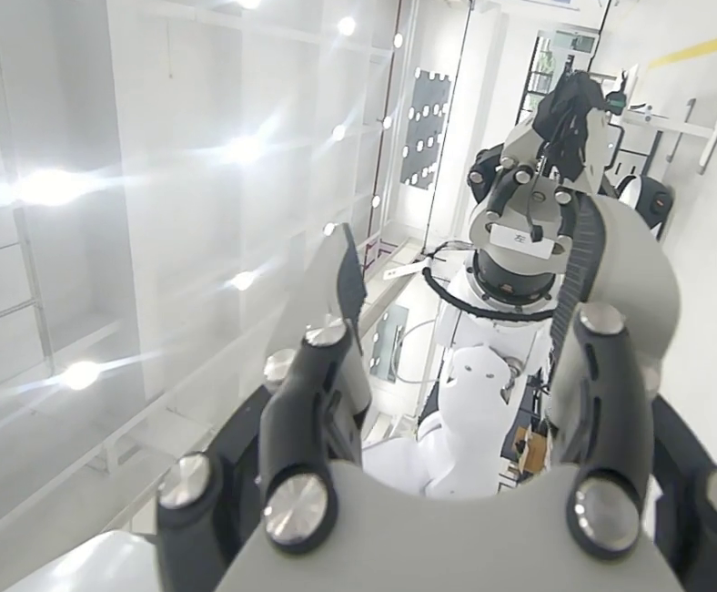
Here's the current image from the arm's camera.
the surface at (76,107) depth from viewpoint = 15.4 ft.
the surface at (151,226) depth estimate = 18.5 ft.
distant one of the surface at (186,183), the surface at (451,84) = The surface at (451,84).
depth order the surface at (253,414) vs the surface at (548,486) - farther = The surface at (253,414).
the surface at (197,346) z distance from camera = 22.5 ft.
